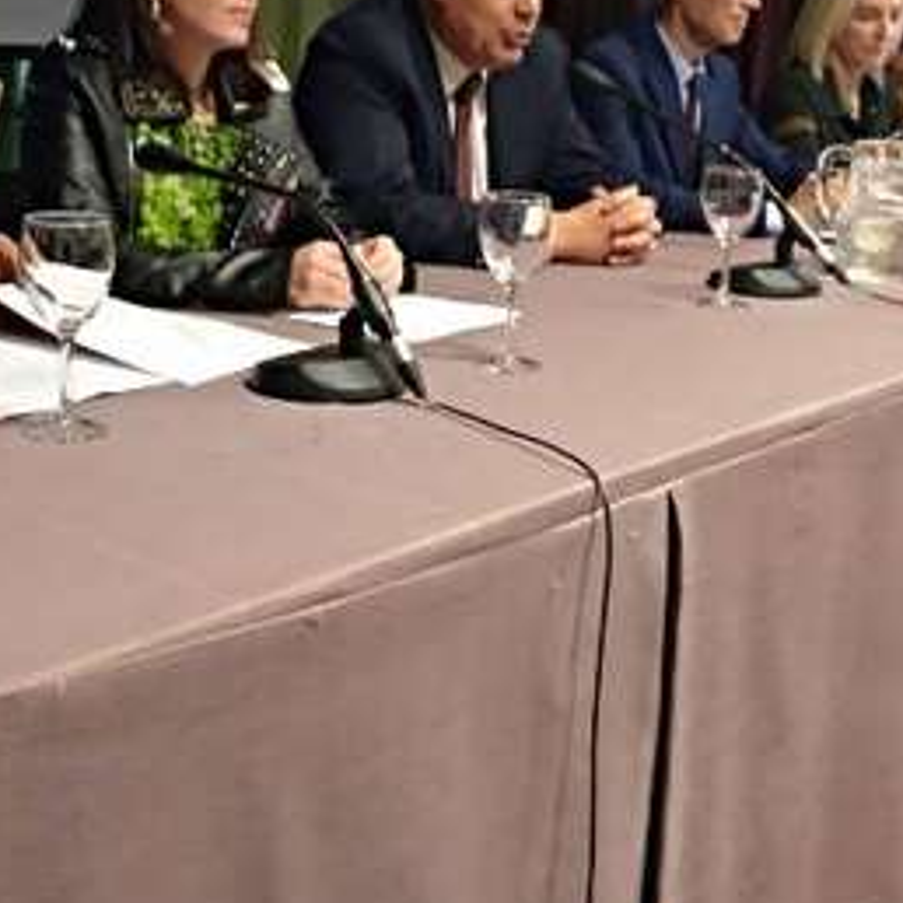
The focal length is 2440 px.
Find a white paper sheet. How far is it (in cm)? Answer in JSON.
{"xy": [162, 337], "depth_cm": 215.9}
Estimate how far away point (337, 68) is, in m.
2.952
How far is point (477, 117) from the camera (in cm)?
311.5
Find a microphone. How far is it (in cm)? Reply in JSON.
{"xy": [358, 316], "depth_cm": 206.2}
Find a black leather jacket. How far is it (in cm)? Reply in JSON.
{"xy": [113, 187], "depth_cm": 247.1}
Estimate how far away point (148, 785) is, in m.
1.577
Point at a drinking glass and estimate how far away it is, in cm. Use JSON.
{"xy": [64, 302], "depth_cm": 190.2}
